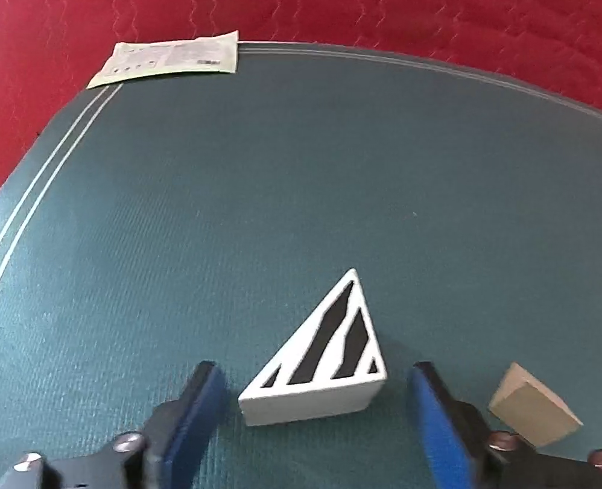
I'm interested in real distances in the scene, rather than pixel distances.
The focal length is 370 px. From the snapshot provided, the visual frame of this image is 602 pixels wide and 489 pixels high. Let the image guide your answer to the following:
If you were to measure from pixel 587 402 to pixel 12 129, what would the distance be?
0.715 m

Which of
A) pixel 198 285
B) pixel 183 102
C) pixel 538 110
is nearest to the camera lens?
pixel 198 285

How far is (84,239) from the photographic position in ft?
0.553

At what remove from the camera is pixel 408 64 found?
0.373 meters

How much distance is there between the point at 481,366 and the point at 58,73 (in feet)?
1.864

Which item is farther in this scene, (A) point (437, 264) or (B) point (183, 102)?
(B) point (183, 102)

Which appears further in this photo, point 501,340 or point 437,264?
point 437,264

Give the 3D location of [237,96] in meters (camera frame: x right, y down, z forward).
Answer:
(-0.051, -0.120, 0.281)

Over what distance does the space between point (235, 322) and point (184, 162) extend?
116 millimetres

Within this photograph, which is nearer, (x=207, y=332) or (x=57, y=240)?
(x=207, y=332)

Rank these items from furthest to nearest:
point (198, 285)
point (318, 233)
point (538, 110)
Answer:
point (538, 110) → point (318, 233) → point (198, 285)

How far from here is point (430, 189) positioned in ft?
0.700

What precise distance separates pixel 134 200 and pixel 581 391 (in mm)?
245

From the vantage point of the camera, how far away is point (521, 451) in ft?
0.205

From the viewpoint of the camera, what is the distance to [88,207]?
0.184 meters

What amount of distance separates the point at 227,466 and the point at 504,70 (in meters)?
0.538

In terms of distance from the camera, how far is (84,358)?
4.92 inches

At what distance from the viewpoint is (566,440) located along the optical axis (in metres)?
0.109

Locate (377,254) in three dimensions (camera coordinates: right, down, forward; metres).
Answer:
(0.036, 0.005, 0.173)

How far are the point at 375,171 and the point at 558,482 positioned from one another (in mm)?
192

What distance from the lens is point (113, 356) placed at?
12.8 cm

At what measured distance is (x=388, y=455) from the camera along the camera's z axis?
4.31 inches

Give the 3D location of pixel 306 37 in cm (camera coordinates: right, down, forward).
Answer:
(0.4, -25.1, 40.1)
